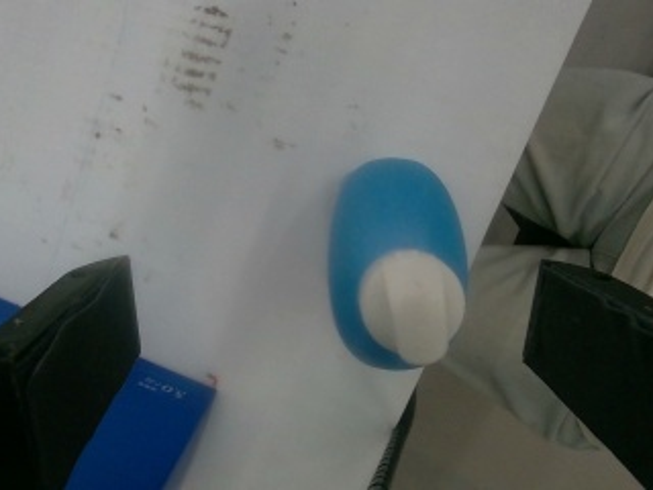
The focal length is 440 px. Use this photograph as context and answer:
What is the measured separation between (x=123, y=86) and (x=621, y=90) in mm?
450

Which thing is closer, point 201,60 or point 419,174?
point 419,174

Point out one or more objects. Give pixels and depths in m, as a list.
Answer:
- bottle (398, 268): 0.145 m

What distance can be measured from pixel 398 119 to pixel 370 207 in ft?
0.568

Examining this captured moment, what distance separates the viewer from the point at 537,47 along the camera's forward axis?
31.6 cm

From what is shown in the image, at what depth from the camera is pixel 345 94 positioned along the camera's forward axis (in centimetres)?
31.8

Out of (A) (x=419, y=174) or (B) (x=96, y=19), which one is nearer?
(A) (x=419, y=174)

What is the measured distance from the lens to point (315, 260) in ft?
1.090

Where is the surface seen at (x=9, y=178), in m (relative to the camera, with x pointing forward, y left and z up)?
(0.322, 0.247, 0.052)

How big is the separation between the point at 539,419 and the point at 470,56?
1.268 ft

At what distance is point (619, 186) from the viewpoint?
1.505 feet

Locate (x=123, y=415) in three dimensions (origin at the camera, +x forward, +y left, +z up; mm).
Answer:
(270, 129, -109)

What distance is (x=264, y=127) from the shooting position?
1.050 ft

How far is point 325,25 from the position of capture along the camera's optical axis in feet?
1.024

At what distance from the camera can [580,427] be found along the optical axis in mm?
467

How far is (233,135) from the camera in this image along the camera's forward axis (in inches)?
12.61

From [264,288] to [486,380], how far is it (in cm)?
29.4

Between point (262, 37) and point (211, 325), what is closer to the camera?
point (262, 37)
